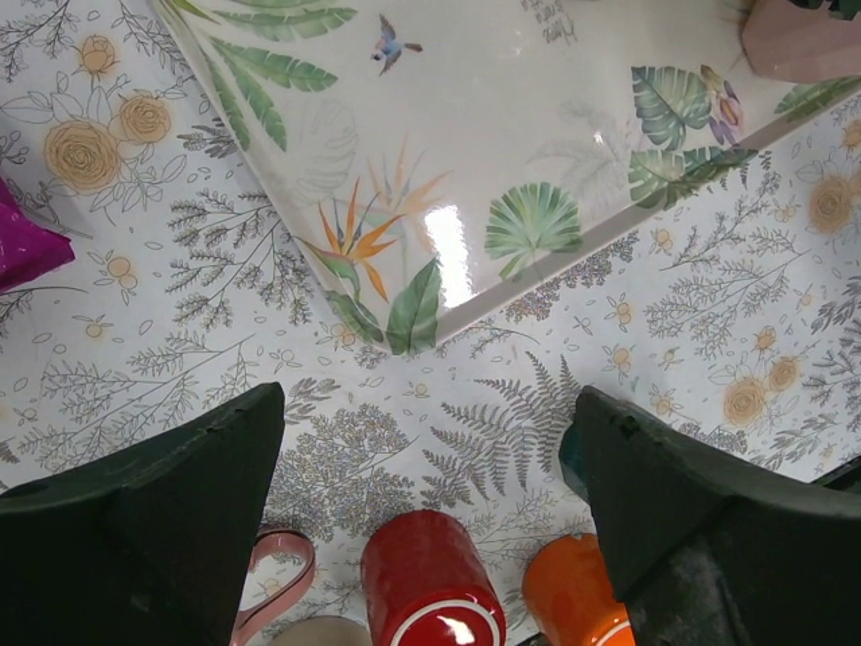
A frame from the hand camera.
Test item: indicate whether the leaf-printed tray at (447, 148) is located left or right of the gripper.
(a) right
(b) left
a
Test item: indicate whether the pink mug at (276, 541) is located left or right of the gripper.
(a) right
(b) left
b
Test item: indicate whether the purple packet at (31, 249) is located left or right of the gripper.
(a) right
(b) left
b
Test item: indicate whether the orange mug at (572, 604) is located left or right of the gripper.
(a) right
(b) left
a
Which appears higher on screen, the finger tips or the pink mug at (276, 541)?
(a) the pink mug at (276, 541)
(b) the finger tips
b
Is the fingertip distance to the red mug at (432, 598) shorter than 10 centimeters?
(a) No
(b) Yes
a
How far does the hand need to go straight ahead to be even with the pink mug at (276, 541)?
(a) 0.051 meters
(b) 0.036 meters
b
